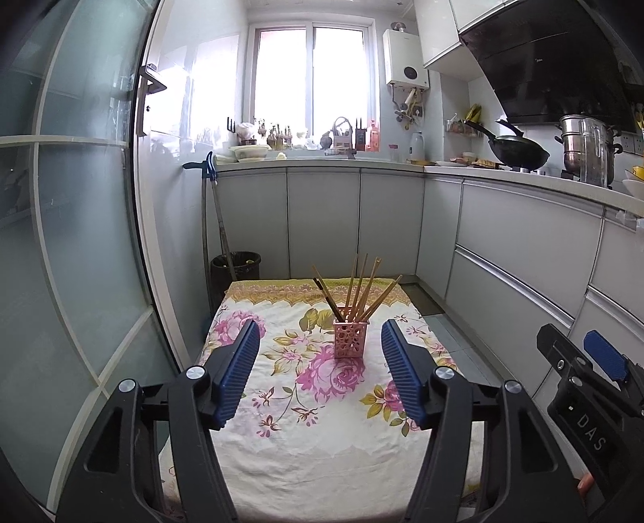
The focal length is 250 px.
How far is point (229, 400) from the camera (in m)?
0.073
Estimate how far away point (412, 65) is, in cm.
137.6
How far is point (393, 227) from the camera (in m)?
1.432
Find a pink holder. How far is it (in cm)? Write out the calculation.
Location: (349, 336)
Endpoints: (334, 339), (365, 339)
Apparent size = 365 - 334 = 31 px
Real size ≈ 6.9 cm
Distance = focal length × real size / apparent size = 250 × 6.9 / 31 = 55.6 cm
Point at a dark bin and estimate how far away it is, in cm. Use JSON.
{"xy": [249, 266], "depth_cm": 113.2}
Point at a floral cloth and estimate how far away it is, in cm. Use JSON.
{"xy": [320, 440], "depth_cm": 33.5}
